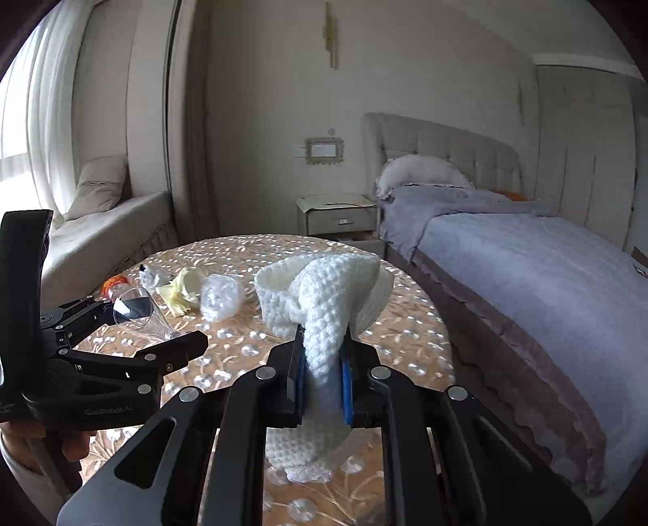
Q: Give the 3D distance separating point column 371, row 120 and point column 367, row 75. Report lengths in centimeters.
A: 39.1 centimeters
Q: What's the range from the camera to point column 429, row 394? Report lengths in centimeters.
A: 7.0 centimeters
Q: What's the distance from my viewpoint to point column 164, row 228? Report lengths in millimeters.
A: 1002 millimeters
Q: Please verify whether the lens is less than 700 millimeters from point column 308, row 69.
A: no
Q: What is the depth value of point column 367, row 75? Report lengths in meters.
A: 1.414 meters
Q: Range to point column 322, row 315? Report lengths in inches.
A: 3.7 inches
